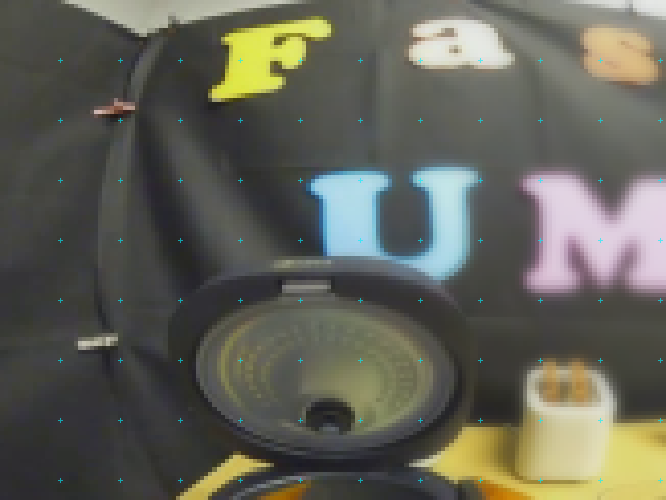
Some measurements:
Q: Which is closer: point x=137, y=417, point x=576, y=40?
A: point x=576, y=40
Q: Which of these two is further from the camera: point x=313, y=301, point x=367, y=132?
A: point x=367, y=132
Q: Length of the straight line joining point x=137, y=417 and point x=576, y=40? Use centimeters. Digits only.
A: 142.0
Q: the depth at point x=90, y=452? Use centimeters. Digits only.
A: 84.5
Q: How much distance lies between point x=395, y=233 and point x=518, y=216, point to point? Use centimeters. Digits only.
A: 24.5
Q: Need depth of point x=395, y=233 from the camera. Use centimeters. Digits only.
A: 84.4
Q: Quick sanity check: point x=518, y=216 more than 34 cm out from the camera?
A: yes
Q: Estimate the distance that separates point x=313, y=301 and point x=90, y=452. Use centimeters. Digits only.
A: 94.2
